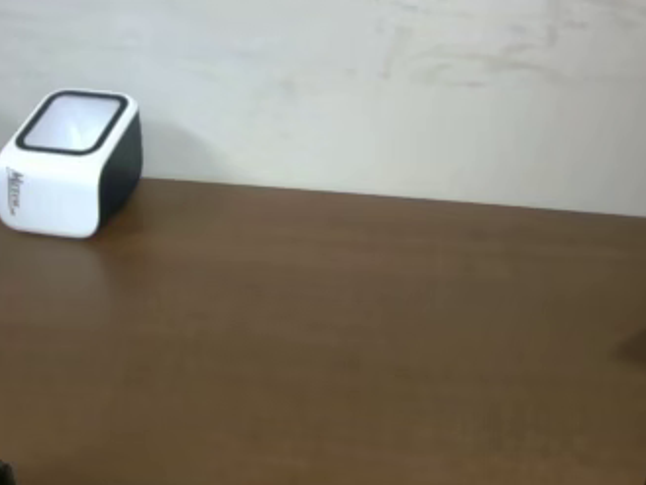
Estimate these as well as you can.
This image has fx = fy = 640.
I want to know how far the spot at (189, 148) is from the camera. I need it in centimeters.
63.0cm

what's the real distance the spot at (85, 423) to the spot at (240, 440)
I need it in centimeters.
8.5cm

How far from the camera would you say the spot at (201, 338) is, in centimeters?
41.4cm

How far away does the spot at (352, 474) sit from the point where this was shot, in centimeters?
31.9cm

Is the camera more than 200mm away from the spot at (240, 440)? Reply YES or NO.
YES

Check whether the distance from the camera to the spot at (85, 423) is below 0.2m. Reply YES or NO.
NO

